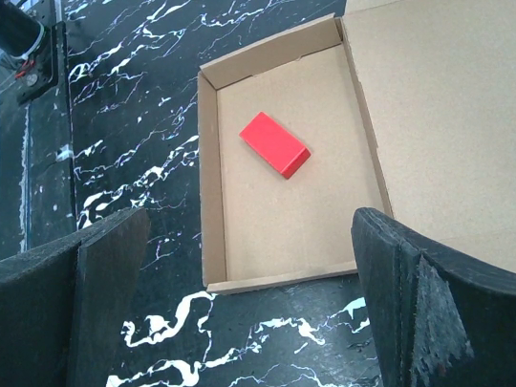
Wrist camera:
Prompt: Which edge of the photo, left or right, is the box @ (426, 98) farther from?
(A) left (B) right
Response: A

Prompt: Would the box @ (426, 98) appear on the right or left if this photo were shown mirrored?
(A) left (B) right
Response: A

